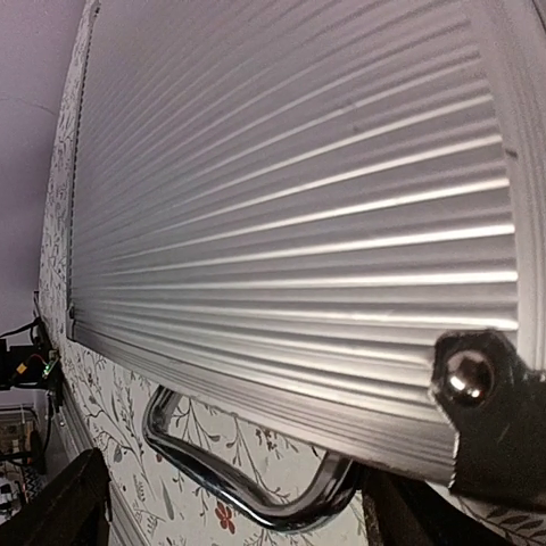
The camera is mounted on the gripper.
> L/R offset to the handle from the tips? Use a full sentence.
To line the gripper up with the handle, it needs to move 2.4 cm to the right.
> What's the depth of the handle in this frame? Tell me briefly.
The handle lies at roughly 7.8 cm from the camera.
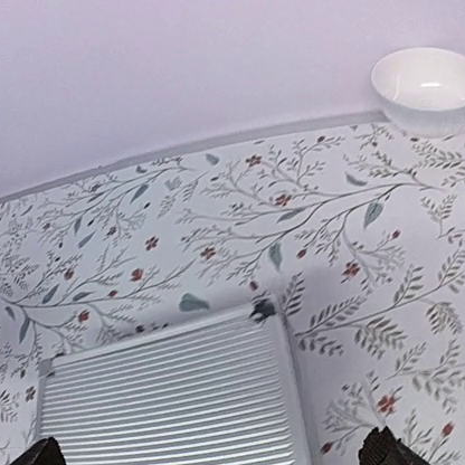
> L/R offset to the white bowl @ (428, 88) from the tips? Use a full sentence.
To line the gripper up with the white bowl, it needs to move 22.4 cm to the right.
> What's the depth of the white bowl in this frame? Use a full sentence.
The white bowl lies at roughly 31.5 cm from the camera.
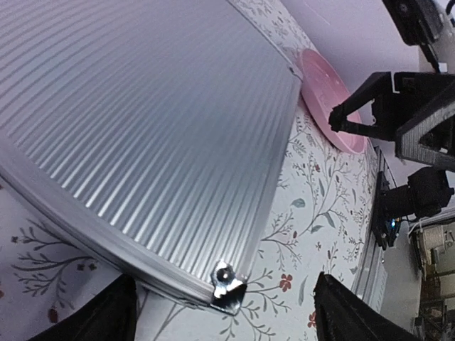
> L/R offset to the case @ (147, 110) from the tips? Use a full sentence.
To line the gripper up with the case, it needs to move 3.2 cm to the left.
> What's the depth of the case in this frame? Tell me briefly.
The case lies at roughly 9.2 cm from the camera.
